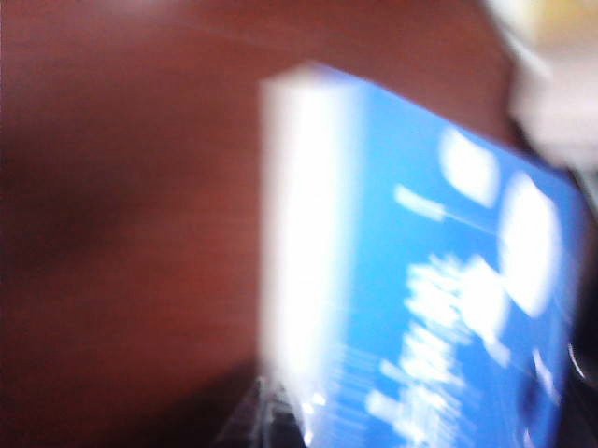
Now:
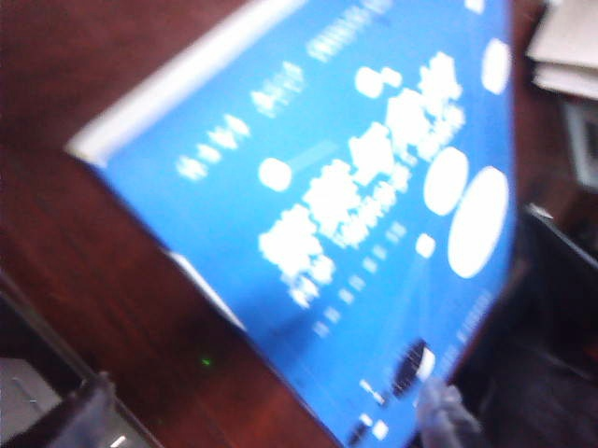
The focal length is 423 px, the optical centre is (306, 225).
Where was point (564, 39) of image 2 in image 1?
[563, 104]
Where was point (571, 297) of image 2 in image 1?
out of view
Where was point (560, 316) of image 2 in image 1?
out of view
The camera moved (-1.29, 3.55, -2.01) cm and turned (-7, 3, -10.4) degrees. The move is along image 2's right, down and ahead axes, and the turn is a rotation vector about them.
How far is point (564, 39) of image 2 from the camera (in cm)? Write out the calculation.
Match in image 1: (563, 104)
Lens distortion: small
With the camera's turn undone = (563, 104) rotated by (7, -3, 10.4) degrees = (564, 99)
Parallax in y = 99 - 39 = 60 px
Pixels from centre = 99 - 225 = -126 px
Depth = (focal length * move down - pixels from centre * move ahead) / parallax = (423 * 3.55 - (-126) * (-2.01)) / 60 = (1501.65 - 253.26) / 60 = 1248.39 / 60 = 20.8 cm
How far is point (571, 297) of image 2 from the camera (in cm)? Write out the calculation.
Match in image 1: out of view, so can't triangulate
Estimated depth: about 24.1 cm
